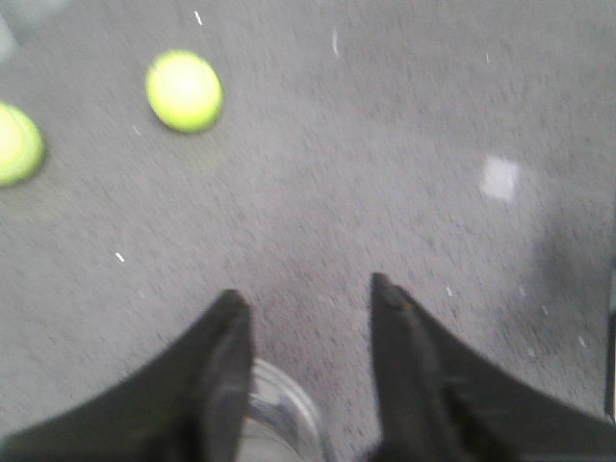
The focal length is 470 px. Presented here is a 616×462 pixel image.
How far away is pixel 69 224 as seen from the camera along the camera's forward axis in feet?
1.35

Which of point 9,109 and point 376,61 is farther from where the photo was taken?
point 376,61

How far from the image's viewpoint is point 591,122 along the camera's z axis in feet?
1.55

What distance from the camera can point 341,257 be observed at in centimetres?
39.2

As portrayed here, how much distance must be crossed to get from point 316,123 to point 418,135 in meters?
0.10

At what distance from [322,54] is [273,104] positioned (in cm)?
9.2

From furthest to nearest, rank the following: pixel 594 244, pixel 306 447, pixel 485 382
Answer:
1. pixel 594 244
2. pixel 306 447
3. pixel 485 382

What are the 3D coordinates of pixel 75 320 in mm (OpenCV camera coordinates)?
(-180, 85, 366)

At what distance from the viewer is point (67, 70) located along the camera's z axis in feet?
1.69

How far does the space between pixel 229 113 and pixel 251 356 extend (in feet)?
1.31

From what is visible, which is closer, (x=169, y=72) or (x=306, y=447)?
(x=306, y=447)

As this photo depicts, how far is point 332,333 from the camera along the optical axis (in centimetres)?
35.8

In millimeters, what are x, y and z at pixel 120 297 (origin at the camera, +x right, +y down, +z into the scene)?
(-149, 70, 375)

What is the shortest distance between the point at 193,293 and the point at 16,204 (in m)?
0.19

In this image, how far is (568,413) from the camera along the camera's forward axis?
6.8cm

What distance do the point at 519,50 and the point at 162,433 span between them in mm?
573

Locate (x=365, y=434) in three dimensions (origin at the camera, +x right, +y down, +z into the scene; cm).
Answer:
(3.8, 15.2, 32.1)

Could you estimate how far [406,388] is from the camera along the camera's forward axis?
0.09 meters

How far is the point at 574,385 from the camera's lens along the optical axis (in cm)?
33.8

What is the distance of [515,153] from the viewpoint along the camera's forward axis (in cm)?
45.1

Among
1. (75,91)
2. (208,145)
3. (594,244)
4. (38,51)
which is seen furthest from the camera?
(38,51)

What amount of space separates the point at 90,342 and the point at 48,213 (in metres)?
0.13

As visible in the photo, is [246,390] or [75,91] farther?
[75,91]
